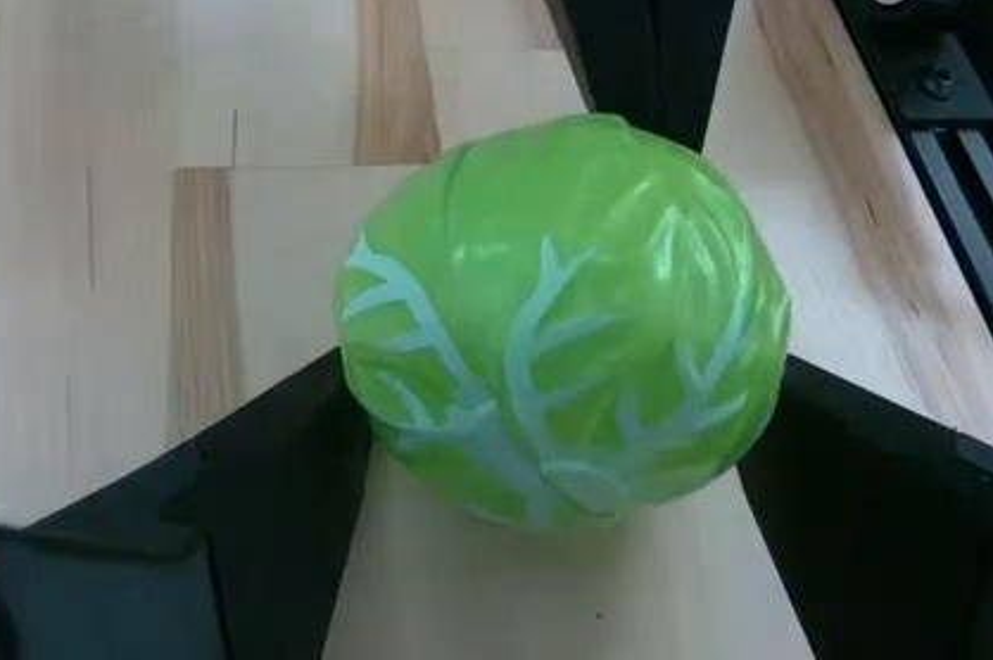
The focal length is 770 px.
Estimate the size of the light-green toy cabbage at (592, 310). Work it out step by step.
Real size ≈ 4.7 cm
Edges: (372, 421), (757, 228)
Apparent size = √((757 - 372)² + (421 - 228)²) = 431 px
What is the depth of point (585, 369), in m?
0.075
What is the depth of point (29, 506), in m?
0.099
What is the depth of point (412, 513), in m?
0.108
